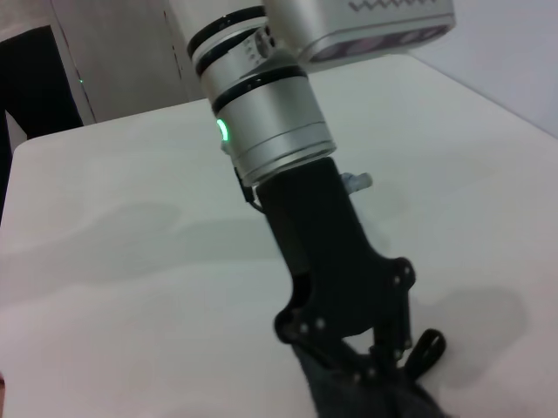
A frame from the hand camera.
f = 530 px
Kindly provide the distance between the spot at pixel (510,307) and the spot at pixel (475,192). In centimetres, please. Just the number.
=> 15.2
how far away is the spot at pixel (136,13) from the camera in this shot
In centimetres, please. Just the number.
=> 188.2
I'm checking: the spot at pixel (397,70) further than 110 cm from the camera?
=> no
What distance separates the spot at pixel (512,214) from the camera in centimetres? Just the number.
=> 48.8
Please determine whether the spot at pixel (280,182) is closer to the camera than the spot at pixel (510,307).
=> yes
